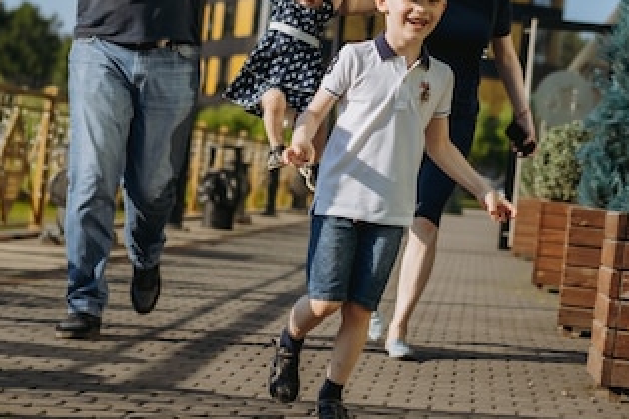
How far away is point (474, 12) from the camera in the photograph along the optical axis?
27.7 ft

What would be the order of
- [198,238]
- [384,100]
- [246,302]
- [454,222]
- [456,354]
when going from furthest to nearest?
[454,222], [198,238], [246,302], [456,354], [384,100]

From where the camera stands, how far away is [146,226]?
7.57 meters

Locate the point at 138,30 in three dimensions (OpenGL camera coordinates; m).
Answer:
(-0.72, 0.73, -7.20)

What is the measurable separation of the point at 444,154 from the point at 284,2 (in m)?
2.08

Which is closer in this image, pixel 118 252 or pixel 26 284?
pixel 26 284

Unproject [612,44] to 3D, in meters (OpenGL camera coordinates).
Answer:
(2.06, 1.14, -12.19)

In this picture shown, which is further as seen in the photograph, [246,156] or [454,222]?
[454,222]

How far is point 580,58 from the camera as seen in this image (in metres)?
27.6

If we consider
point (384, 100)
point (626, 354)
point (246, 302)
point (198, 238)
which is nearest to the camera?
point (384, 100)

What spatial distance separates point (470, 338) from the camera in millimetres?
10305

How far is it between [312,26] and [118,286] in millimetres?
3904

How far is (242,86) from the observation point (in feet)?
26.6

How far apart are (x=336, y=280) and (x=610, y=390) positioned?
2404 mm

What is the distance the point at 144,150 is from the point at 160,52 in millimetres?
420

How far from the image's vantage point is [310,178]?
7.55 metres

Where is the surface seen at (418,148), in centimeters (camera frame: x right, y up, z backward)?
(36, 21, -609)

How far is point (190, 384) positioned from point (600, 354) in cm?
197

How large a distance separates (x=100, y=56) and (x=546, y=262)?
28.4ft

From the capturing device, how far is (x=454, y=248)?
2652 cm

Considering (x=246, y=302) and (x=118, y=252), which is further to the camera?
(x=118, y=252)

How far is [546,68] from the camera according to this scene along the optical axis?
1038 inches

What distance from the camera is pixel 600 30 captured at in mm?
19568
